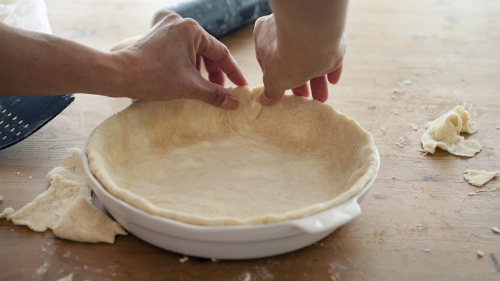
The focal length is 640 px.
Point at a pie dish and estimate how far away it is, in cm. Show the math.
Location: (232, 169)
Edges: (86, 169), (375, 169)
Apparent size = 375 - 86 = 289 px
Physical size ≈ 27.0 cm
Depth = focal length × physical size / apparent size = 640 × 27.0 / 289 = 59.8 cm
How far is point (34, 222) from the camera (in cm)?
53.9
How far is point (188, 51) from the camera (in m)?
0.612
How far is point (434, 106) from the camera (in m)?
0.750
